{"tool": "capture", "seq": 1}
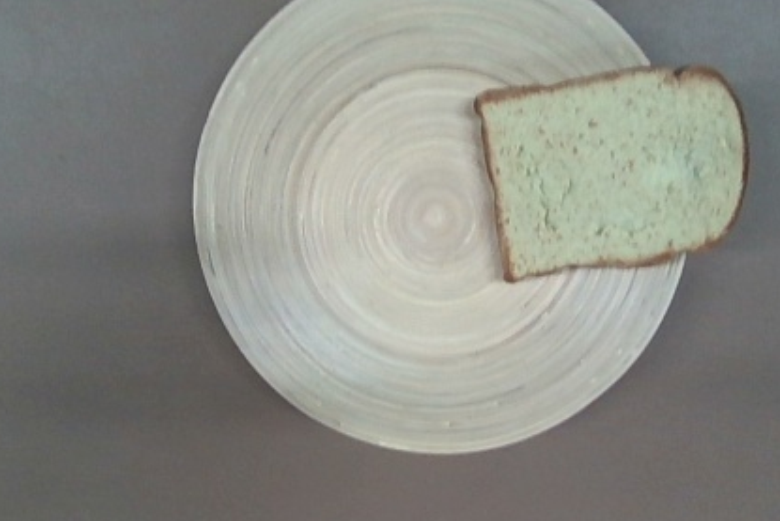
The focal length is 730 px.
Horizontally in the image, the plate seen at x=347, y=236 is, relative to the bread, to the left.
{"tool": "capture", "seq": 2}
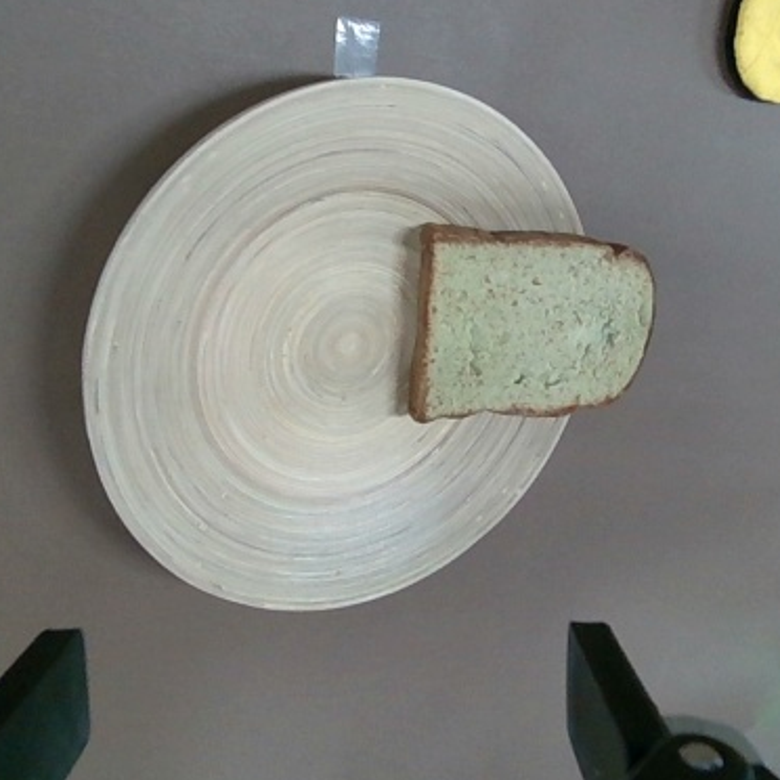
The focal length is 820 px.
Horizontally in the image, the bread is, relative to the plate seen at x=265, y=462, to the right.
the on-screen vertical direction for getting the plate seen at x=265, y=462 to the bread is up
